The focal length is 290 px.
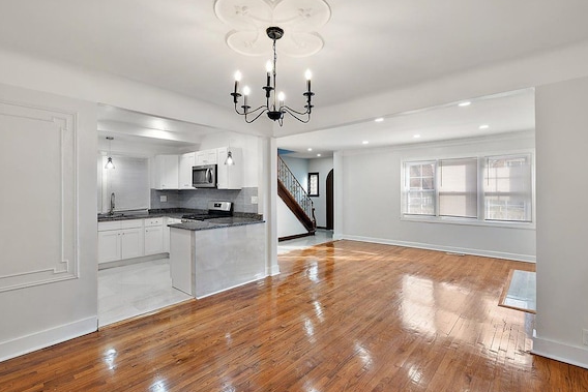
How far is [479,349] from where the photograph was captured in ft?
8.87

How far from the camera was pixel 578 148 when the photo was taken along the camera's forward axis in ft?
8.01

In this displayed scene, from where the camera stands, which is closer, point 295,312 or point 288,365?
point 288,365

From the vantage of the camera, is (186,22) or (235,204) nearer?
(186,22)

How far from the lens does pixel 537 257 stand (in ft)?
8.77

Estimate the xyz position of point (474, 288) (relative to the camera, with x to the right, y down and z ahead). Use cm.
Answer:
(274, 140, 438)

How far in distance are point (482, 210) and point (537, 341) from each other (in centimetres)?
431

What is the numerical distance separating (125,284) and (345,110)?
4.19m

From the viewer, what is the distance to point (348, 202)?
864cm

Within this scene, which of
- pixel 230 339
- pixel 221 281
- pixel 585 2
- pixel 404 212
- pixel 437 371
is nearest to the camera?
pixel 585 2

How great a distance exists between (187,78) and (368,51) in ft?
6.24

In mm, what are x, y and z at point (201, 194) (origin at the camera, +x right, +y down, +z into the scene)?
(-2082, -22, 6480)

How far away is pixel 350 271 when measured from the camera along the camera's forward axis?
527cm

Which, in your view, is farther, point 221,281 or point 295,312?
point 221,281

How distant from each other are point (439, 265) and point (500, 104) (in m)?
3.13

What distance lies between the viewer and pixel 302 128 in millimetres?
4567

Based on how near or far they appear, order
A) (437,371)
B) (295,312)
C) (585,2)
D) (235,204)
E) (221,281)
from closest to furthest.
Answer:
(585,2) < (437,371) < (295,312) < (221,281) < (235,204)

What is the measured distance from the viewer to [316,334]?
2.95 m

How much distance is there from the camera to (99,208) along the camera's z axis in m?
5.79

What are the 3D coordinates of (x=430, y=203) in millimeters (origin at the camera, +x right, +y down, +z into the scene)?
(3394, 182, 7196)

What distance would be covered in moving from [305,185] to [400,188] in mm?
4158

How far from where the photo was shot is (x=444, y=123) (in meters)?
5.04

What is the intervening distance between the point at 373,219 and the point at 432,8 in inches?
260
